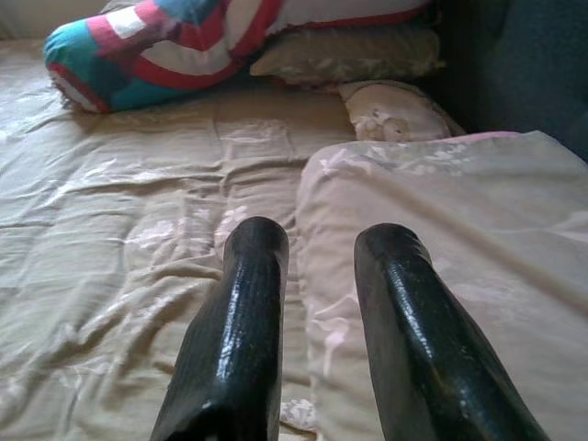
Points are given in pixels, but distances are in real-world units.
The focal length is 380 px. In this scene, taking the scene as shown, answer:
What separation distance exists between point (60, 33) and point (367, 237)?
956 millimetres

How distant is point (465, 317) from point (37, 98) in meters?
1.152

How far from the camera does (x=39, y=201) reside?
653 mm

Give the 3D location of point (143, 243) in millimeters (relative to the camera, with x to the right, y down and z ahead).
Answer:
(-240, 36, 580)

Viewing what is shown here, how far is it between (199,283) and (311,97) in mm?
546

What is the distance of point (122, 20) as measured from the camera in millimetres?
782

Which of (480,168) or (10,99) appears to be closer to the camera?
(480,168)

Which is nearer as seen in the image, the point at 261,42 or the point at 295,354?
the point at 295,354

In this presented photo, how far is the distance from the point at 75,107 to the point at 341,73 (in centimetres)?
63.3

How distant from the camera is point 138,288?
507mm

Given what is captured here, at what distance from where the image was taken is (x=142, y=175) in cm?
70.0

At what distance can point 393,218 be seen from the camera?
0.419m

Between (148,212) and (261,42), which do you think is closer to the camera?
(148,212)

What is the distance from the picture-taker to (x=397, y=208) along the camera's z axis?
43.2cm

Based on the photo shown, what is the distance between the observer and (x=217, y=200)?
0.647 meters

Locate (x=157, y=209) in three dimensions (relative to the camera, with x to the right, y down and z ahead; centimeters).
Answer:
(-23.9, -1.7, 63.5)

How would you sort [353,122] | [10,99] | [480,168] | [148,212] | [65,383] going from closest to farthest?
[65,383] < [480,168] < [148,212] < [353,122] < [10,99]

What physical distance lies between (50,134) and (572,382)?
3.186 ft

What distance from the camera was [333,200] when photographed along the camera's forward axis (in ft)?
1.527

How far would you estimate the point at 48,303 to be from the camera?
49.3 centimetres

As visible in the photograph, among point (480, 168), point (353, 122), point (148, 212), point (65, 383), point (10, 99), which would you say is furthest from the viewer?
point (10, 99)

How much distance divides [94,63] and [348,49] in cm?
54.4

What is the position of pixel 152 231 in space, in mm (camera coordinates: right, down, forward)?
(-234, 20, 597)
